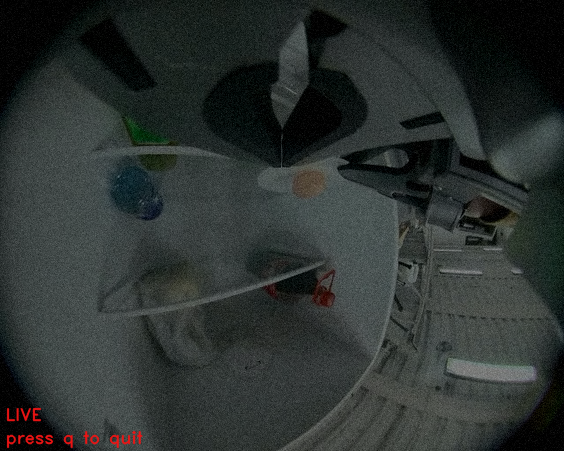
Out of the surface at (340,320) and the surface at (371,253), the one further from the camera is the surface at (340,320).
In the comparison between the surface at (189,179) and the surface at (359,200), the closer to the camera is the surface at (359,200).
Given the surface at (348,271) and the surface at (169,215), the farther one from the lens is the surface at (169,215).
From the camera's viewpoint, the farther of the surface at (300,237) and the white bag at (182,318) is the surface at (300,237).
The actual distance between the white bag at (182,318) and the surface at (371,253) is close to 39.1 cm.
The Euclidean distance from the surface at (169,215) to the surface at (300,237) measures 39.3 cm.
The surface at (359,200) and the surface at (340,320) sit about 27.1 cm from each other.
